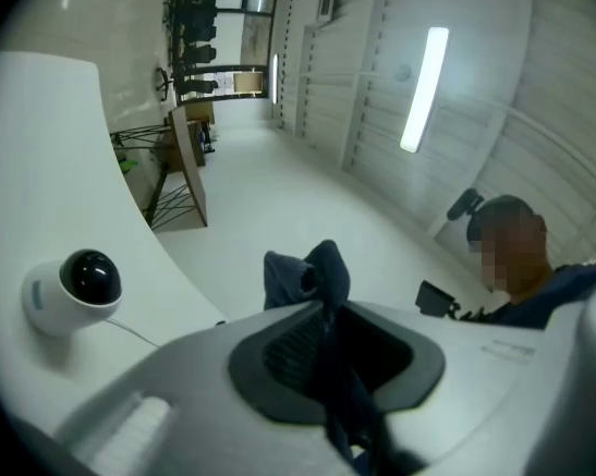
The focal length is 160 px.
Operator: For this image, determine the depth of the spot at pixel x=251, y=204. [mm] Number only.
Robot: 1702
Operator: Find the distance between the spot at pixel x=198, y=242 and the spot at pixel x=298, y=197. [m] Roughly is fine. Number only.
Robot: 1.10
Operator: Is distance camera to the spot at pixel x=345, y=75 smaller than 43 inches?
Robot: no
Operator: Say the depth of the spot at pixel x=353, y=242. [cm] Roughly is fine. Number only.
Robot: 142
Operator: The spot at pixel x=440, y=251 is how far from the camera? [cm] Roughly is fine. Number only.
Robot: 137
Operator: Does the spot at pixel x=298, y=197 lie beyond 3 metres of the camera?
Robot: no
